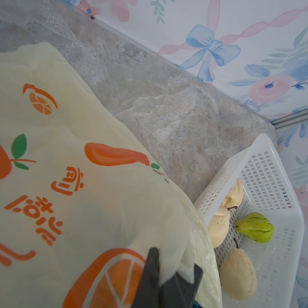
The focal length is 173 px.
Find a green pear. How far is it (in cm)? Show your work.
Location: (256, 226)
Endpoints: (249, 238), (262, 215)
Apparent span = √((262 − 249)² + (238 − 215)²) = 26 px
True span ≈ 6.3 cm
Depth = focal length × true span / apparent span = 173 × 6.3 / 26 = 41.9 cm
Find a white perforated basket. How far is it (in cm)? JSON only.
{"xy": [262, 143], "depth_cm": 40.7}
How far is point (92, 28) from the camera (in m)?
0.309
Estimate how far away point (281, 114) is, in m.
0.659
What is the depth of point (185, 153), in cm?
38.6
